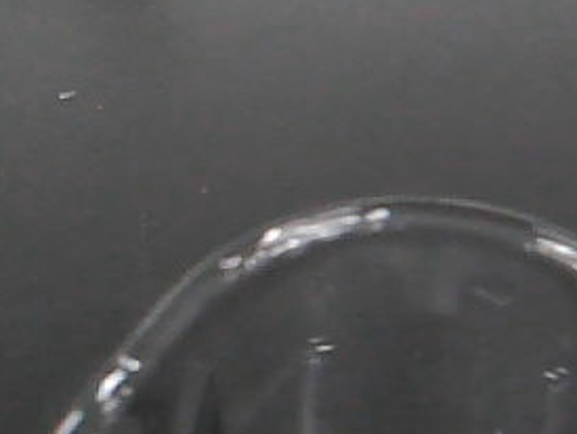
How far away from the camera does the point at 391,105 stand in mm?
477

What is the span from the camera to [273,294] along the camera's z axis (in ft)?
0.40

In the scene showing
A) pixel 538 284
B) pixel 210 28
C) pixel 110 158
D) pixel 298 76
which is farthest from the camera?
pixel 210 28

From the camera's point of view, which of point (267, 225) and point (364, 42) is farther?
point (364, 42)

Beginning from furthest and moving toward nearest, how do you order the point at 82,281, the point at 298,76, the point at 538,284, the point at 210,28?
the point at 210,28 > the point at 298,76 > the point at 82,281 > the point at 538,284

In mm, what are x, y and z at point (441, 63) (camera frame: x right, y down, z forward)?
(76, -77, 512)

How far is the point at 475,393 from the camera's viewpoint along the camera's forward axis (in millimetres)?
124

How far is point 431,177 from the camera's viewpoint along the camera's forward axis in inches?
16.55

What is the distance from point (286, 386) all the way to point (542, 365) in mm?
30

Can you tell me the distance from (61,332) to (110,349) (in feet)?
0.06

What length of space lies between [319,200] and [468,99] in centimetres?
11.0

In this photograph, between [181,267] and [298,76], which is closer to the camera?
[181,267]

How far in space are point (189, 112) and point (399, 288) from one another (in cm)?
36.6

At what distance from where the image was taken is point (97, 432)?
0.374ft

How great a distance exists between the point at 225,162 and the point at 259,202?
0.04m

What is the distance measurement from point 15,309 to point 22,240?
0.04 meters

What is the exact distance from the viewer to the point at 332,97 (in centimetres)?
48.7

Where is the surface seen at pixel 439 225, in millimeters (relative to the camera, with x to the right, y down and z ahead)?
(18, 1, 124)

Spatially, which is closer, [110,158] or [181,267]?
[181,267]

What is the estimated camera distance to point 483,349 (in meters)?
0.12

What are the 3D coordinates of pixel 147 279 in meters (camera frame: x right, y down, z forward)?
(-0.049, 0.022, 0.373)

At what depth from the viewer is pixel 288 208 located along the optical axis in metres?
0.41

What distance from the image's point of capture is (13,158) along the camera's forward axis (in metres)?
0.45
